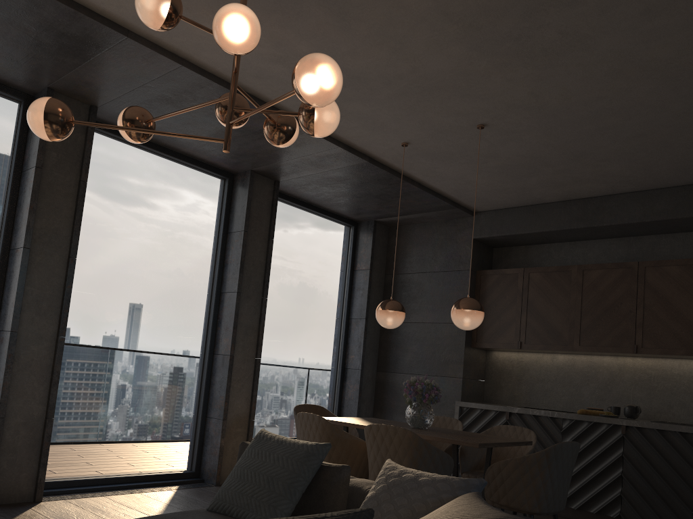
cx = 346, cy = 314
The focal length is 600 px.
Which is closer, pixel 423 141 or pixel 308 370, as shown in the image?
pixel 423 141

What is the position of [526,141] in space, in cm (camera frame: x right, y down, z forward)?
(141, -135, 467)

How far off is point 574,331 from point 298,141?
10.6 ft

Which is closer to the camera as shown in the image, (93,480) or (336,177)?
(93,480)

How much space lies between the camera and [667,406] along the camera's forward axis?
5.56m

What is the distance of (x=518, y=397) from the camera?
21.5 feet

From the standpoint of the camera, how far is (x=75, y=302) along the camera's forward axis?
4816 mm

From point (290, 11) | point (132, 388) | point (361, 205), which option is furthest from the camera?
point (361, 205)

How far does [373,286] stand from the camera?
723 cm

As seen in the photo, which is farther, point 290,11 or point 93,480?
point 93,480

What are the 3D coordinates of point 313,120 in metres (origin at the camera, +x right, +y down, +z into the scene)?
(-0.15, -0.85, 2.63)

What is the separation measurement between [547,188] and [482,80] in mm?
2185

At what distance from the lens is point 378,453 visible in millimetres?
3649

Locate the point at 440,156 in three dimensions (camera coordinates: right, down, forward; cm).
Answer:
(81, -136, 514)

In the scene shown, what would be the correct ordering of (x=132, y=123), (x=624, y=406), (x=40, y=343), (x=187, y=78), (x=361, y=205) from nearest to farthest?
(x=132, y=123) < (x=187, y=78) < (x=40, y=343) < (x=624, y=406) < (x=361, y=205)

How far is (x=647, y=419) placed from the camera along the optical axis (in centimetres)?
566

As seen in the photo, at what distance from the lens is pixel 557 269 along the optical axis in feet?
19.9

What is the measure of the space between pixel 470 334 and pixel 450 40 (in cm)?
373

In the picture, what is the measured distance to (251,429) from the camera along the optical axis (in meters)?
5.78

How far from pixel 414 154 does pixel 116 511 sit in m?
3.67

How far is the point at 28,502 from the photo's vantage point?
4290 millimetres

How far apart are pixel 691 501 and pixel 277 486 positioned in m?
3.83

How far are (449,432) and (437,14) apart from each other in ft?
8.90
